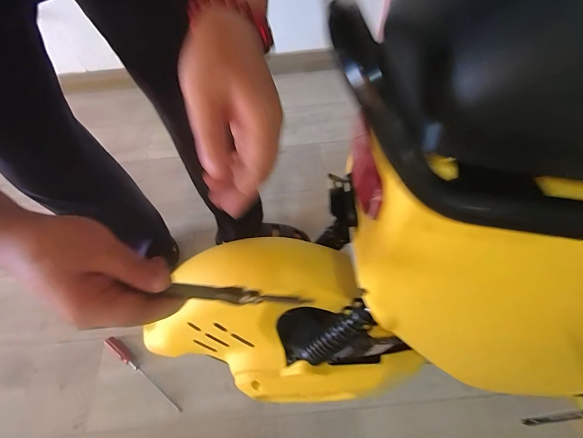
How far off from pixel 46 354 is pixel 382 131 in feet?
3.245

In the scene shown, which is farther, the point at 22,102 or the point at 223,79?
the point at 22,102

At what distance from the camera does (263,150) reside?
0.226 m

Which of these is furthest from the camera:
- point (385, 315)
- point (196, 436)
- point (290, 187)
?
point (290, 187)

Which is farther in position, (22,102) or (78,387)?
(78,387)

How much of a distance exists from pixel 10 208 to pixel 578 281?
448 mm

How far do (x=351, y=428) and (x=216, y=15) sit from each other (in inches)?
30.51

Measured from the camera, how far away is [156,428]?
2.236ft

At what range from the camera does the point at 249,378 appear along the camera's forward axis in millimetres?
487

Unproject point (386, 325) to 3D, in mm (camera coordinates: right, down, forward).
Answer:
(103, 115, 339)

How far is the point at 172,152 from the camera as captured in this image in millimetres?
1202

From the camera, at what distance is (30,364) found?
2.648 ft

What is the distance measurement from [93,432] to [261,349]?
1.701 ft

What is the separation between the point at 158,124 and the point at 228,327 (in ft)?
3.177

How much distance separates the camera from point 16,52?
1.271ft

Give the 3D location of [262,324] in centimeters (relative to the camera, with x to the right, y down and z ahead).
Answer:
(-4.3, 15.5, 46.2)

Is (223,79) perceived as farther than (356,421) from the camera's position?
No

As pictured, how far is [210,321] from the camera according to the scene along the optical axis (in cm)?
46.0

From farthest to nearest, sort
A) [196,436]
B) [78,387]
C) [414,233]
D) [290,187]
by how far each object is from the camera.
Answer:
1. [290,187]
2. [78,387]
3. [196,436]
4. [414,233]

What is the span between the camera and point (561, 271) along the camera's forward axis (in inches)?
9.93

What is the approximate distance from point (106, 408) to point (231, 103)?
811 millimetres

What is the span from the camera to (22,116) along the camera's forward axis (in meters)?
0.398

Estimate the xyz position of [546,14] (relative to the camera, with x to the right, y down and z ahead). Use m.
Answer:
(0.231, -0.185, 0.284)
